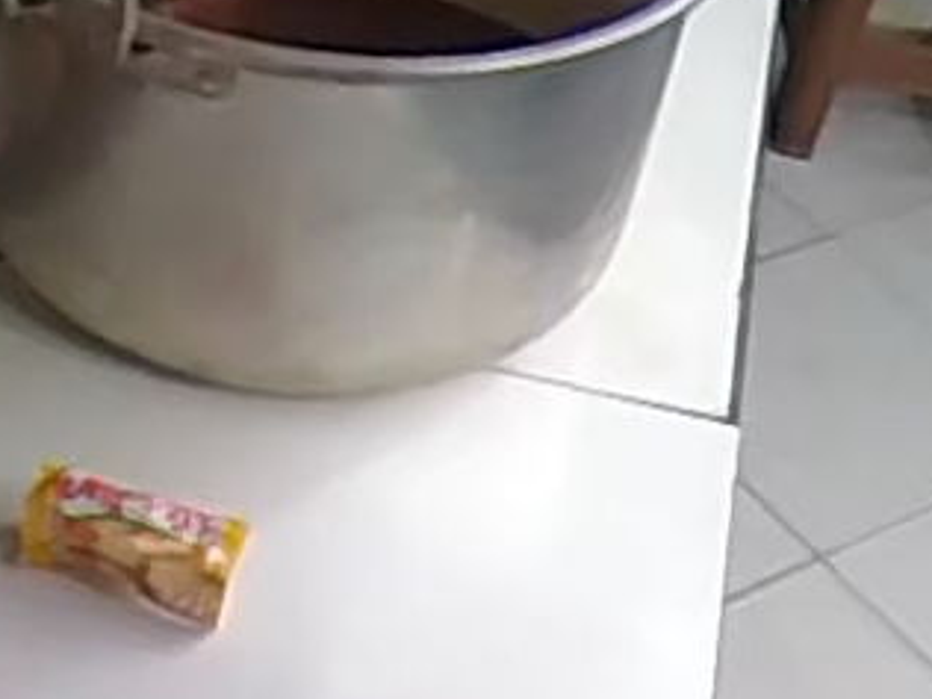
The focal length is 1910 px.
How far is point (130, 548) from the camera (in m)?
0.726
